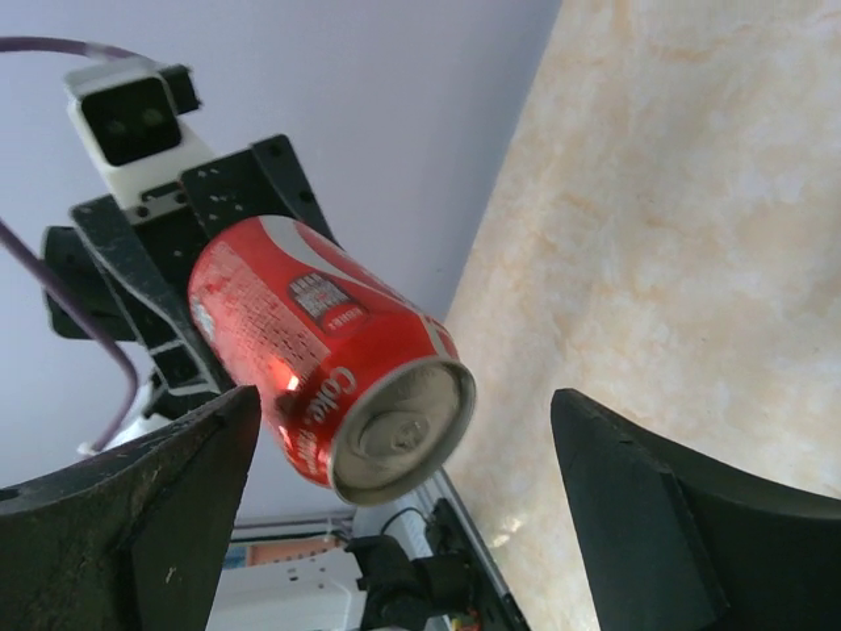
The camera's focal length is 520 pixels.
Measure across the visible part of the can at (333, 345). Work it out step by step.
True size ≈ 11.7 cm
Opposite edges: (246, 220), (426, 479)
Size in pixels = √((426 − 246)² + (479 − 220)²) = 315 px
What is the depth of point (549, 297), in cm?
51.9
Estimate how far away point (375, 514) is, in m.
0.841
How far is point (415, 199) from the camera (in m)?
0.666
